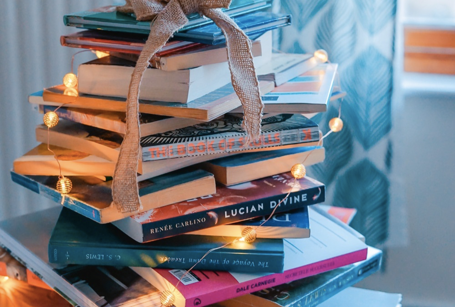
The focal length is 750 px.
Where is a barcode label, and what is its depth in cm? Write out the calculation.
Pixel: (186, 278)
Opposite edges: (169, 271), (198, 281)
Size in pixels = sqrt((198 - 169)^2 + (281 - 271)^2) = 31 px
True size: about 2.5 cm
Depth = focal length * true size / size in pixels = 750 * 2.5 / 31 = 60.5 cm
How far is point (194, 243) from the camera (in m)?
0.626
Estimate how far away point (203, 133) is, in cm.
63.2
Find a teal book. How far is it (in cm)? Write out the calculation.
Pixel: (157, 253)
Opposite edges: (50, 240), (283, 260)
Size in pixels = sqrt((283 - 50)^2 + (260 - 240)^2) = 234 px
True size: about 19.4 cm
Depth = focal length * true size / size in pixels = 750 * 19.4 / 234 = 62.2 cm
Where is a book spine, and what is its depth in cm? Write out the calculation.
Pixel: (166, 259)
Opposite edges: (49, 253), (282, 264)
Size in pixels = sqrt((282 - 49)^2 + (264 - 253)^2) = 233 px
True size: about 19.2 cm
Depth = focal length * true size / size in pixels = 750 * 19.2 / 233 = 61.8 cm
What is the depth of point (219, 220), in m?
0.624
